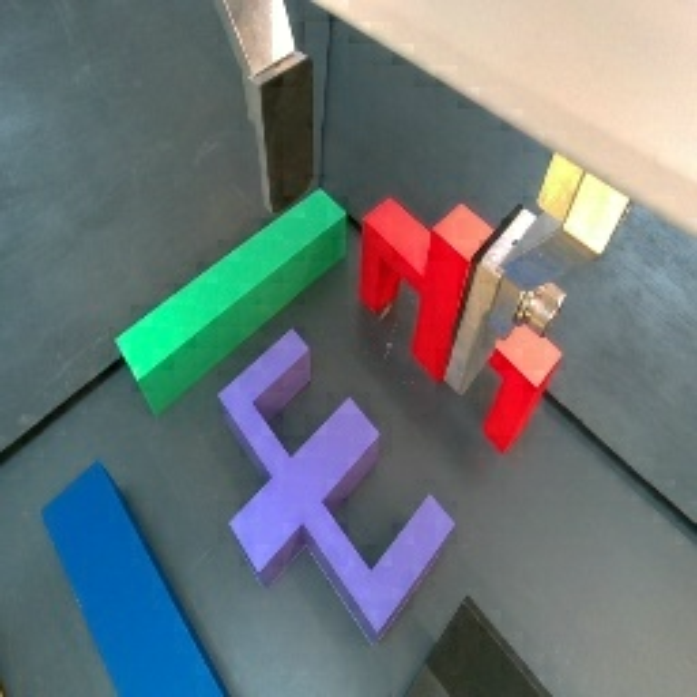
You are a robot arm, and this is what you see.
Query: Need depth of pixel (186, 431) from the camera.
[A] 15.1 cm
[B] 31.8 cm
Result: [B]
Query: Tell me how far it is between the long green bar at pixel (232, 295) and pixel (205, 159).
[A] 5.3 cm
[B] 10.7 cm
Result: [B]
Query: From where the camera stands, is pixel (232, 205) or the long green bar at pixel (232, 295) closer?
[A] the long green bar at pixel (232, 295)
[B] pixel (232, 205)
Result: [A]
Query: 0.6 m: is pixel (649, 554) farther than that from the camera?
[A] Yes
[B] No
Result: [B]
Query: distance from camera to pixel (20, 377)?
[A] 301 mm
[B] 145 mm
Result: [A]
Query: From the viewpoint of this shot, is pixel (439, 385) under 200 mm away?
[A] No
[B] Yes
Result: [A]
